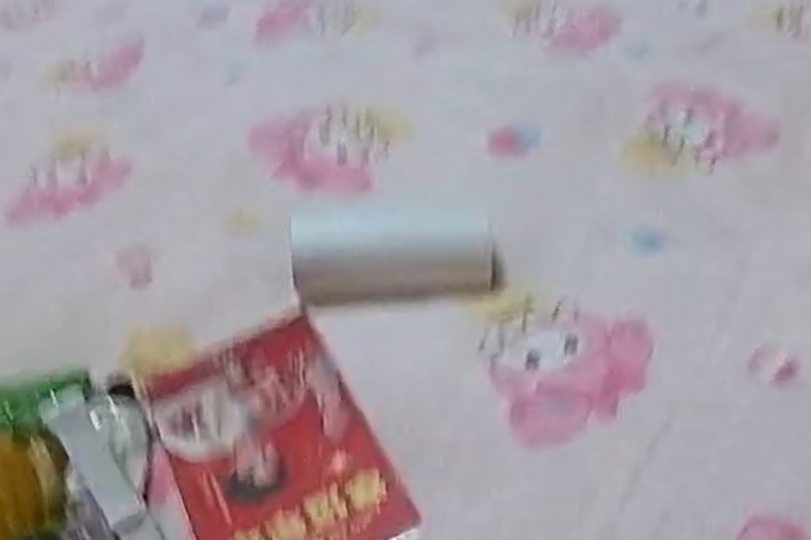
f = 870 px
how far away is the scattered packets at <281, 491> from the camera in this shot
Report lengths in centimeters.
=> 35.6
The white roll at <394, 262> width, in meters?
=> 0.046
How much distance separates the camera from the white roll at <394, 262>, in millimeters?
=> 416
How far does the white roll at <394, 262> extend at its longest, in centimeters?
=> 9.9
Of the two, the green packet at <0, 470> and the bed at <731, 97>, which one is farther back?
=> bed
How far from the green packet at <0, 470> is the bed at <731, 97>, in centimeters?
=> 47.0
